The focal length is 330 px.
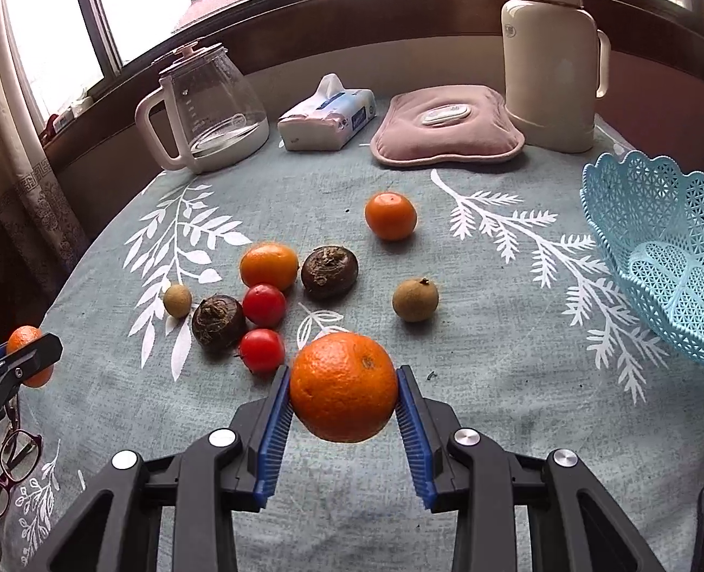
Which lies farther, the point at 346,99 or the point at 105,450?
the point at 346,99

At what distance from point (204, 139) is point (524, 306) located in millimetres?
490

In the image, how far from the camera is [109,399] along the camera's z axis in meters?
0.20

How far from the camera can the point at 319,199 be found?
0.32 metres

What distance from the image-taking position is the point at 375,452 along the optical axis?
154mm

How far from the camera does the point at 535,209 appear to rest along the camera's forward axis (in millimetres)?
252

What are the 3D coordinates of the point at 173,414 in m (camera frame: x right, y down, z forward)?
(-0.119, 0.086, 0.187)

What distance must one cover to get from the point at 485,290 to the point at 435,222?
8.2 cm

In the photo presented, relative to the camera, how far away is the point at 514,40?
0.27 metres

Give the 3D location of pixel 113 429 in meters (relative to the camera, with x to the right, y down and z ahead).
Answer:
(-0.176, 0.106, 0.183)

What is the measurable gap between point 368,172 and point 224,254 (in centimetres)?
16.8

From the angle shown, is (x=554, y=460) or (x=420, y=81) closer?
(x=554, y=460)

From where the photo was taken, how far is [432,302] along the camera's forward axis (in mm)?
194

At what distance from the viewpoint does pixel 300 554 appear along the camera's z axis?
118mm

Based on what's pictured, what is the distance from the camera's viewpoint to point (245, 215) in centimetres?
33.6

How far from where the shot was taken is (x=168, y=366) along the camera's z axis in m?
0.22

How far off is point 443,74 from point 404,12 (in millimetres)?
138

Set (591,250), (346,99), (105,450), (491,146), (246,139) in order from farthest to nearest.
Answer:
(246,139) → (346,99) → (491,146) → (591,250) → (105,450)

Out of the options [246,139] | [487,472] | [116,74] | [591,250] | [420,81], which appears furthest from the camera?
[116,74]

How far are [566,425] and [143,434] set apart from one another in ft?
0.85

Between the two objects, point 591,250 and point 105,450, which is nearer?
point 105,450

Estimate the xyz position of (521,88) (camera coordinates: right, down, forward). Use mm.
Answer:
(202, -235, 308)

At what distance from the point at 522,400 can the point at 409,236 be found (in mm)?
154
